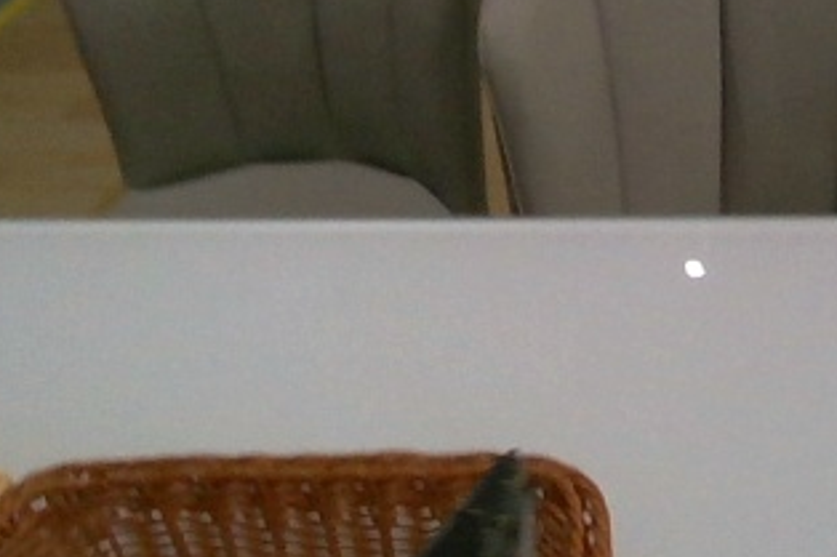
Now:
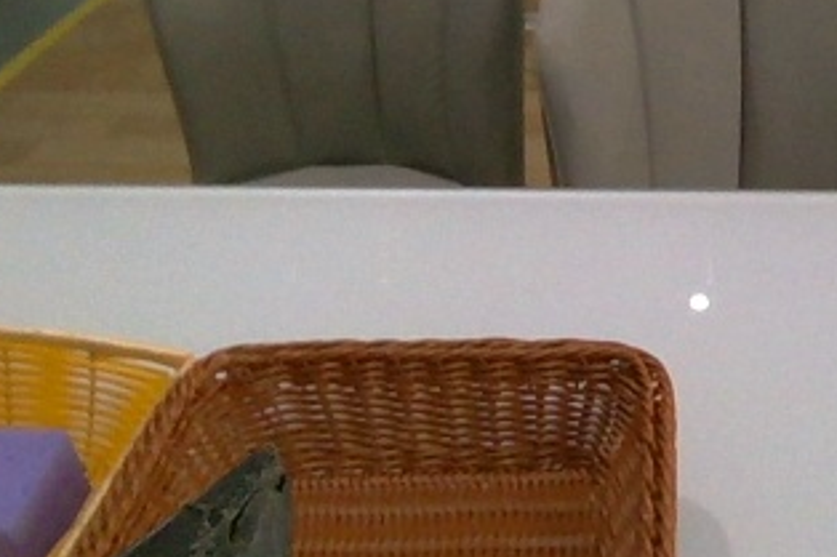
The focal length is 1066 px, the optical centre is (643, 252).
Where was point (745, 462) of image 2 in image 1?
out of view
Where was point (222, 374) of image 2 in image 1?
[41, 503]
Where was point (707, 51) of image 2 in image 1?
[682, 40]
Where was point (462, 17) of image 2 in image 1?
[409, 1]
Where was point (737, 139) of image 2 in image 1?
[717, 135]
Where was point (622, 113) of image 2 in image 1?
[586, 111]
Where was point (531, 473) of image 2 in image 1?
out of view
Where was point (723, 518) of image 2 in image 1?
out of view
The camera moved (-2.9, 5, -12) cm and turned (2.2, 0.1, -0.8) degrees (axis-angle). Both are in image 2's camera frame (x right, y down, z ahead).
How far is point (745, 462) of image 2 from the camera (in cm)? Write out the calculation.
Same point in image 1: out of view, so can't triangulate
Estimated depth ≈ 57.1 cm
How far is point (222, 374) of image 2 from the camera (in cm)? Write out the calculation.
Same point in image 1: (41, 503)
Lens distortion: small
With the camera's turn undone = (41, 503) rotated by (-2.2, -0.1, 0.8) degrees = (29, 538)
Disparity in x = 29 - 222 = -193 px
Pixels from centre = 29 - 643 = -614 px
Depth = (focal length × move right - pixels from centre × move ahead) / disparity = (1066 × (-2.9) - (-614) × (-12)) / (-193) = (-3091.4 - 7368) / (-193) = -10459.4 / (-193) = 54.2 cm
